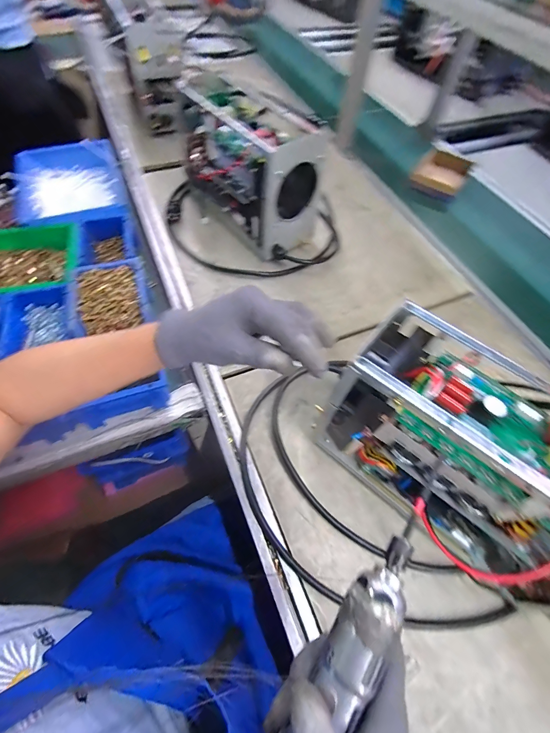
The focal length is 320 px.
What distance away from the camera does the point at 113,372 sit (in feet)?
1.025

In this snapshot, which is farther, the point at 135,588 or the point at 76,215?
the point at 76,215

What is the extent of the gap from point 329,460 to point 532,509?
0.259 metres

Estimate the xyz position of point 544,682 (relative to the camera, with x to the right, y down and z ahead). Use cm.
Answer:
(32.6, 38.3, 38.4)

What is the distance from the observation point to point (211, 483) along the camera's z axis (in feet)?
2.628

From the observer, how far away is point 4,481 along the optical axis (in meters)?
0.456

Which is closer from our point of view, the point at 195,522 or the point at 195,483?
the point at 195,522

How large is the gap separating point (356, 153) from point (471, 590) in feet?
3.754

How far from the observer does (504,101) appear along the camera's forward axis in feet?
4.089

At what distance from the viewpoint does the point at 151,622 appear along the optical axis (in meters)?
0.402

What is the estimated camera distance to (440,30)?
118.0 cm

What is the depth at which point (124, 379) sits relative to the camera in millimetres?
320

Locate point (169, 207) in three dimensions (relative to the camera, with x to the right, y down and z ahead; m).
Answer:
(-0.257, -0.386, 0.769)

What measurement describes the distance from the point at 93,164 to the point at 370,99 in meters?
0.969

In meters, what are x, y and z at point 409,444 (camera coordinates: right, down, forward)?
(0.169, 0.098, 0.398)

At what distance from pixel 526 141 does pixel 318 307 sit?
111.8 cm

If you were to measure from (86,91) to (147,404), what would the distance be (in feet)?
5.270

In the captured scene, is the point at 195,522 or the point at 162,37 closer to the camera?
the point at 195,522

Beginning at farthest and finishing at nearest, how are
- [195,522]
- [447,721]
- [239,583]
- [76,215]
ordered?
[76,215] → [195,522] → [239,583] → [447,721]

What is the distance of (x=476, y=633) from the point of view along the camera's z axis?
40.3 cm

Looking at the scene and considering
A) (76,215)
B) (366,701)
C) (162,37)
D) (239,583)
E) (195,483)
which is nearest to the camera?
(366,701)

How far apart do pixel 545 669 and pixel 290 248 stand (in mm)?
802

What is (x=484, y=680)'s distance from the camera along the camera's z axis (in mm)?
387
